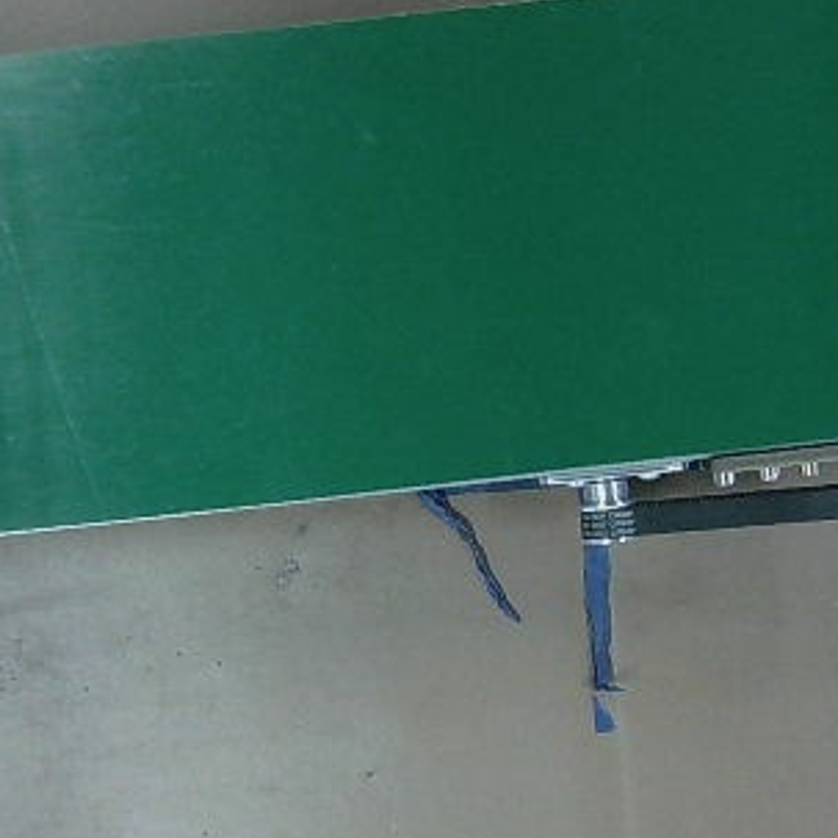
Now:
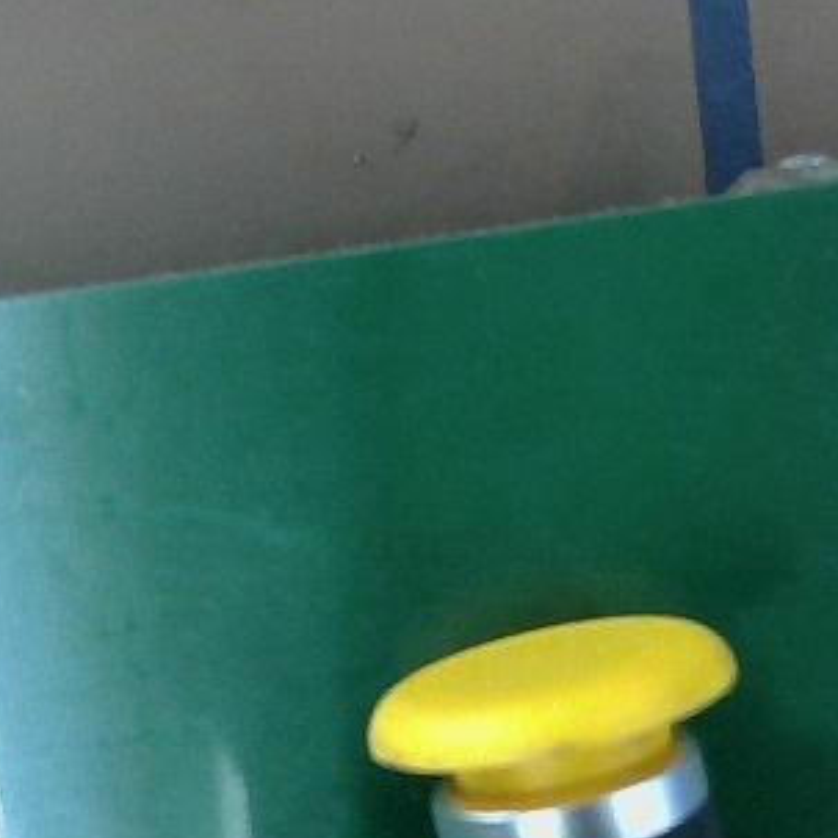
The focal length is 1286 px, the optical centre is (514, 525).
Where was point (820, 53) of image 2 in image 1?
out of view
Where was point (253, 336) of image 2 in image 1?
[337, 51]
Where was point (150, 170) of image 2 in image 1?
[276, 4]
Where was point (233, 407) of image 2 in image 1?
[329, 79]
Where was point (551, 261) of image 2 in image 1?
[450, 25]
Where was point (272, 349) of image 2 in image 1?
[344, 57]
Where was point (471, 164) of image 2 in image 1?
[427, 5]
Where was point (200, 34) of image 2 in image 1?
out of view
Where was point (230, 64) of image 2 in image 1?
out of view
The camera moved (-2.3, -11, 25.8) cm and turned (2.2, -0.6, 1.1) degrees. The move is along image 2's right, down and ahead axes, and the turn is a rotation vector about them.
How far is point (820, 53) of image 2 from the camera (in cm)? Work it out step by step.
Match in image 1: out of view, so can't triangulate
Depth ≈ 22.2 cm
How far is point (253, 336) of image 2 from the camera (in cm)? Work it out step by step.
Match in image 1: (337, 51)
Lens distortion: small
With the camera's turn undone = (337, 51) rotated by (-2.2, 0.6, -1.1) degrees = (344, 110)
Disparity in y = 110 - 336 = -226 px
Pixels from centre = 110 - 525 = -415 px
Depth = (focal length × move down - pixels from centre × move ahead) / disparity = (1286 × (-11) - (-415) × 25.8) / (-226) = (-14146 - (-10707)) / (-226) = -3439 / (-226) = 15.2 cm
